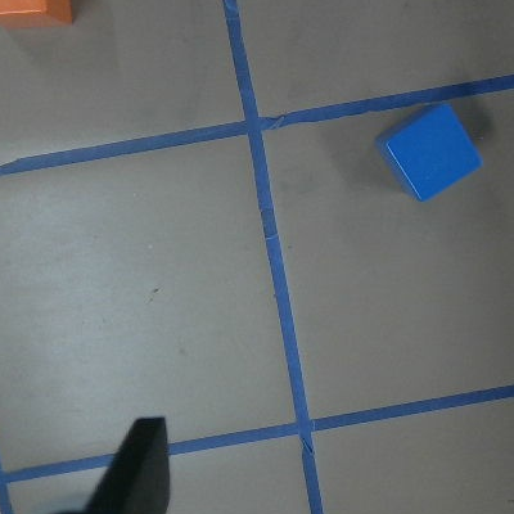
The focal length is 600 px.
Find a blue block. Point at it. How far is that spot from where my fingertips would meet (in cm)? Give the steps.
Where the fingertips would meet: at (344, 427), depth ≈ 16.0 cm
Blue block: at (428, 150), depth ≈ 39.6 cm
Forward = object depth - fingertip depth = 39.6 - 16.0 = 23.6 cm
Right of the fingertips ≈ 7.3 cm
Down from the fingertips ≈ -9.8 cm
Distance = √(forward² + right² + down²) = √(23.6² + 7.3² + (-9.8)²) = 26.6 cm
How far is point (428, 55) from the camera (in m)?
0.435
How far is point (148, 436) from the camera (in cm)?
13.4
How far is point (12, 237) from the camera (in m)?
0.445
